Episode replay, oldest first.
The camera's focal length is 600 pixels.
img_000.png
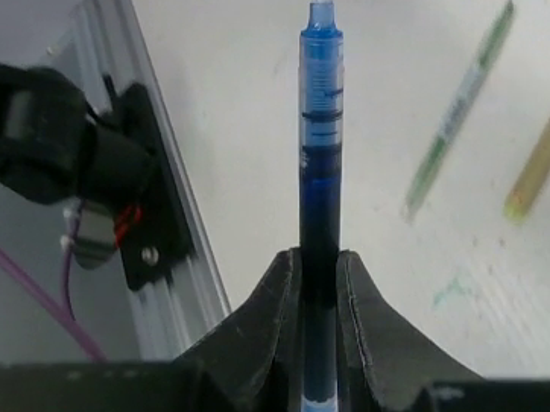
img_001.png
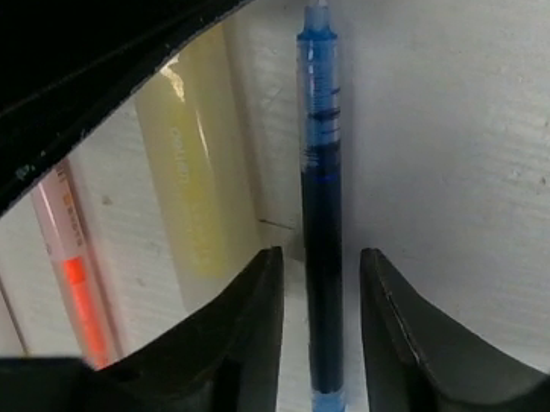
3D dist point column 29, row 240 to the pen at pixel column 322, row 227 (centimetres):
9.0
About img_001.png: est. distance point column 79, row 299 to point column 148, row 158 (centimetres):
4.9
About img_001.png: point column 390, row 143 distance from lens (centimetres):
14.0
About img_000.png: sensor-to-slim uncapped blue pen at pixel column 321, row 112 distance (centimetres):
12.6
